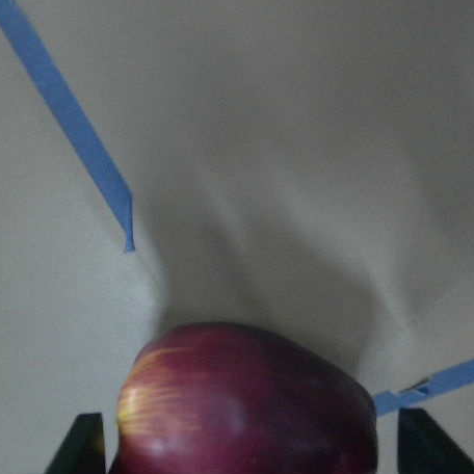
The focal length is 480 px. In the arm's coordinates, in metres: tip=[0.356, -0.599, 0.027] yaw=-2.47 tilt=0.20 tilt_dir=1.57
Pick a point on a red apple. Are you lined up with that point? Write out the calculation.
Red apple: pixel (232, 411)
Going straight down, the gripper lands at: (247, 421)
Offset right in the picture ≈ -0.002 m
Offset up in the picture ≈ 0.020 m
Picture right, in the arm's axes = (cos(yaw), sin(yaw)) = (cos(-2.47), sin(-2.47)) = (-0.783, -0.622)
Picture up, in the arm's axes = (-sin(yaw), cos(yaw)) = (0.622, -0.783)
Move = offset right * picture right + offset up * picture up = -0.002 * (-0.783, -0.622) + 0.020 * (0.622, -0.783) = (0.014, -0.014) m
New position = tip + move = (0.356, -0.599) + (0.014, -0.014) = (0.370, -0.613) m
Length of the move = sqrt(0.014^2 + (-0.014)^2) = 0.01980 m
Lined up (within 0.02 m)? 0.01980 < 0.02, so yes
